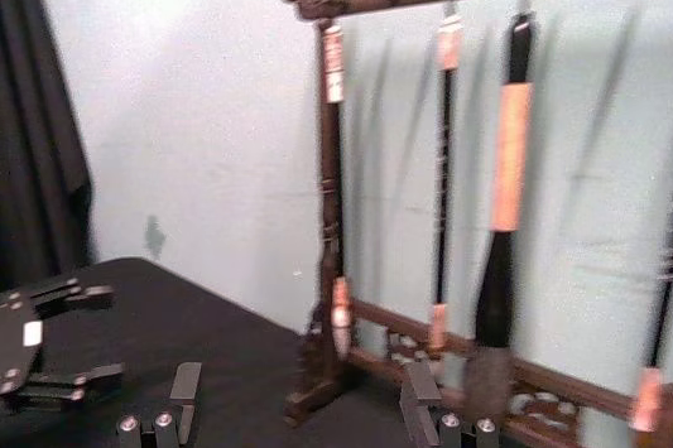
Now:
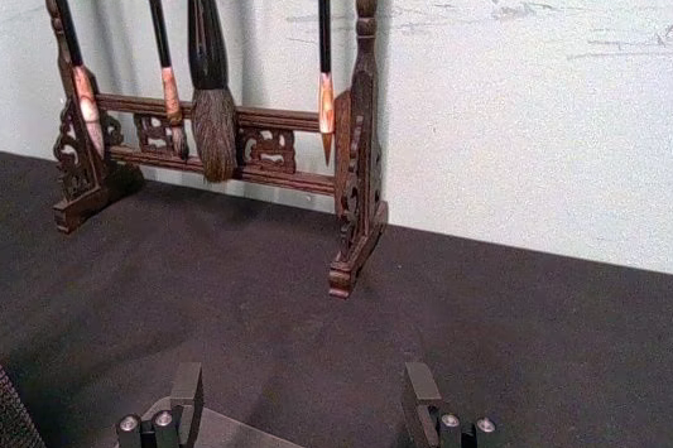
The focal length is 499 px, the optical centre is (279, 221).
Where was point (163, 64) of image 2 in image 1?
[438, 301]
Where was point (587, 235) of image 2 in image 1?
out of view
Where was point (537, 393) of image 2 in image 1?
out of view
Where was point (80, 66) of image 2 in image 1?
[344, 277]
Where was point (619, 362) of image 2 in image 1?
out of view
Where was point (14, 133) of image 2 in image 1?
[243, 286]
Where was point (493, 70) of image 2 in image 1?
out of view
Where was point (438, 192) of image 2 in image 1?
out of view
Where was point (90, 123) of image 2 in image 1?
[340, 328]
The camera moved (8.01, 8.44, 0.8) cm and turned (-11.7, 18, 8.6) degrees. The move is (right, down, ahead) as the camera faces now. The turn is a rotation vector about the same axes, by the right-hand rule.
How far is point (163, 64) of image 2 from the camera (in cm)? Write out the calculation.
Same point in image 1: (438, 301)
Lens distortion: small
Corrected for the turn = (438, 301) rotated by (11.7, -18, -8.6) degrees = (278, 185)
Shift in y = 185 − 64 = 121 px
Pixels from centre = 185 − 221 = -36 px
Depth = (focal length × move down − pixels from centre × move ahead) ÷ shift = (499 × 8.44 − (-36) × 0.8) ÷ 121 = (4211.56 − (-28.8)) ÷ 121 = 4240.36 ÷ 121 = 35.0 cm
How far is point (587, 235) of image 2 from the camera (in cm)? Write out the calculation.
Same point in image 1: out of view, so can't triangulate
Depth ≈ 33.2 cm
